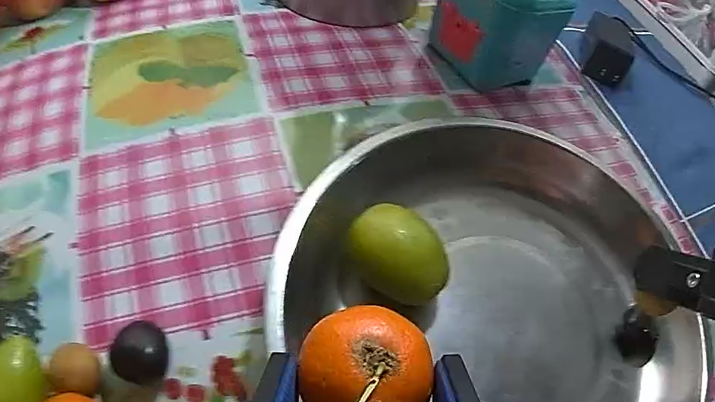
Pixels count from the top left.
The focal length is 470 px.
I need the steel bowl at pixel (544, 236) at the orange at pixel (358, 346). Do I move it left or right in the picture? left
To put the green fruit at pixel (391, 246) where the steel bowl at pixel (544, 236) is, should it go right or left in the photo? right
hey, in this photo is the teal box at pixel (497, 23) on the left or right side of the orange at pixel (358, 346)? right
